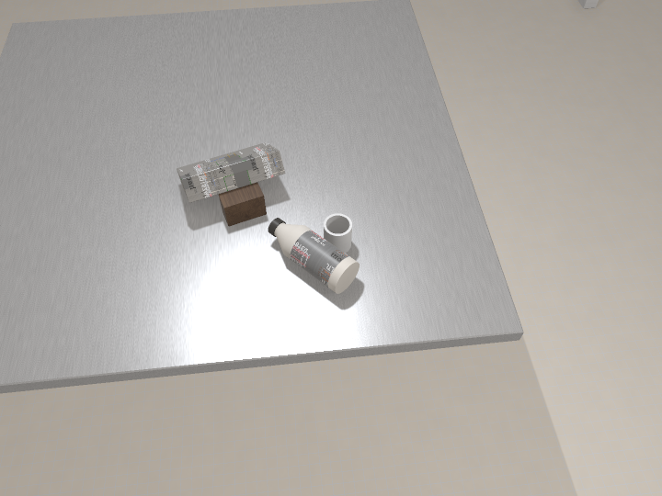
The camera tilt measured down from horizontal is 54°.
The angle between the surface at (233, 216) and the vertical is 0°.
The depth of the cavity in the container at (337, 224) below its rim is 0.05 metres.
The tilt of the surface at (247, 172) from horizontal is 57°.
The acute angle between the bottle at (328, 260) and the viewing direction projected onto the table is 49°.
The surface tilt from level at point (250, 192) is 0°.
